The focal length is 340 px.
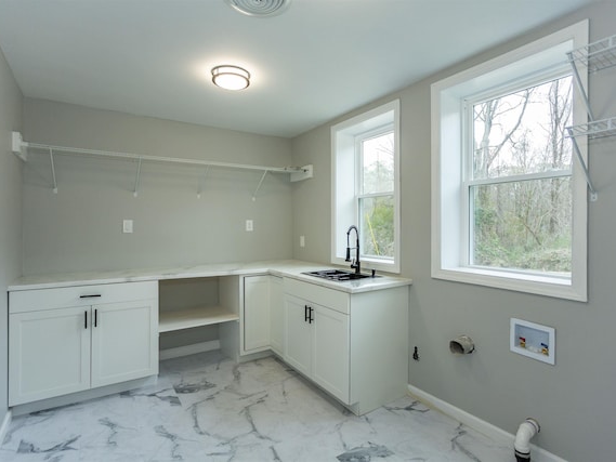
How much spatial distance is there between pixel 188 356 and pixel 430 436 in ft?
7.70

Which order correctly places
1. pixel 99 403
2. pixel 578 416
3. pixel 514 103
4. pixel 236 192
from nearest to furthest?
pixel 578 416, pixel 514 103, pixel 99 403, pixel 236 192

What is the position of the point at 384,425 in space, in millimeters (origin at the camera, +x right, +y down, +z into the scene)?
(491, 1241, 2161)

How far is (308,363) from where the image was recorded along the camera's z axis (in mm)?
2667

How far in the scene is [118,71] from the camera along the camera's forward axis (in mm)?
2395

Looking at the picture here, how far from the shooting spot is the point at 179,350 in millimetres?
3394

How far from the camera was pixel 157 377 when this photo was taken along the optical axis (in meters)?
2.87

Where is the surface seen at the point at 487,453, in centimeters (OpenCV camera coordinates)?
(100, 124, 187)

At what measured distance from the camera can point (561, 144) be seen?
6.18ft

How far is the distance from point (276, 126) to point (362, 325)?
2.30m

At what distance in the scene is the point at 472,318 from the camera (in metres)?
2.14

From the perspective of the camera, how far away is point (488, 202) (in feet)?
7.43

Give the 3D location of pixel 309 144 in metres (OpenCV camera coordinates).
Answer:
(0.02, -0.96, 3.79)

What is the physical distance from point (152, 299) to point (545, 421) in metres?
2.72

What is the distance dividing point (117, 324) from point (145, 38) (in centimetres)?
198

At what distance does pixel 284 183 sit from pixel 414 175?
6.19 ft

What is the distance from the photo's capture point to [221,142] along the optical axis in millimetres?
3666

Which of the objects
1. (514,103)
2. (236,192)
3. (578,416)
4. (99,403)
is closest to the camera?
(578,416)

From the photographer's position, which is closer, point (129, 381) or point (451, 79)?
point (451, 79)

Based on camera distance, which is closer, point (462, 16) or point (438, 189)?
point (462, 16)

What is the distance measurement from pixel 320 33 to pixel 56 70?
1858 millimetres

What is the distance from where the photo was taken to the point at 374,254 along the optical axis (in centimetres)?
320

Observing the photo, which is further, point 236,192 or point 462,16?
point 236,192
